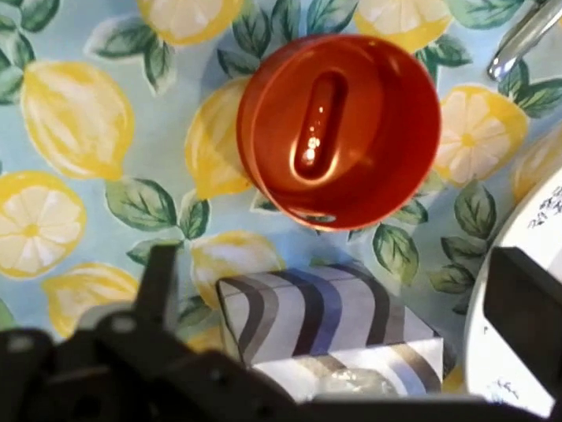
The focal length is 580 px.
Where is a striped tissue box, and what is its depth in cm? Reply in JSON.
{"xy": [314, 311], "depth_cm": 36.2}
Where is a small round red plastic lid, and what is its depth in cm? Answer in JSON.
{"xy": [339, 106], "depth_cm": 40.2}
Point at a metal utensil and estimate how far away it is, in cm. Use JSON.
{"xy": [525, 35], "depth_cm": 41.8}
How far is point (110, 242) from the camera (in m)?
0.42
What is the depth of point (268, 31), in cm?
39.6
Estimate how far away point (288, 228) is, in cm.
43.2
